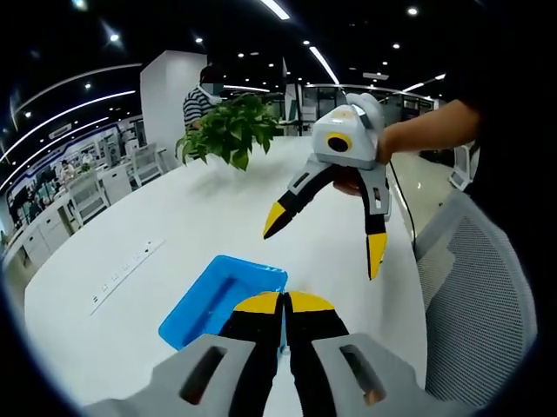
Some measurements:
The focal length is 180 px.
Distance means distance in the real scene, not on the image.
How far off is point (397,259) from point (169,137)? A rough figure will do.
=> 3315 mm
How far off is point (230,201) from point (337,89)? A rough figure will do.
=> 6162 mm
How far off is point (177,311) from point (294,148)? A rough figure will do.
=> 1201 mm
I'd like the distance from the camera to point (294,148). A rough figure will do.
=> 1226 mm
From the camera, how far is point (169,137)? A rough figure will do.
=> 2490 mm
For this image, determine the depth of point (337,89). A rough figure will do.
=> 4895 mm
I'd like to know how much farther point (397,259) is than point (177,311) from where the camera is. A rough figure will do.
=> 117 mm
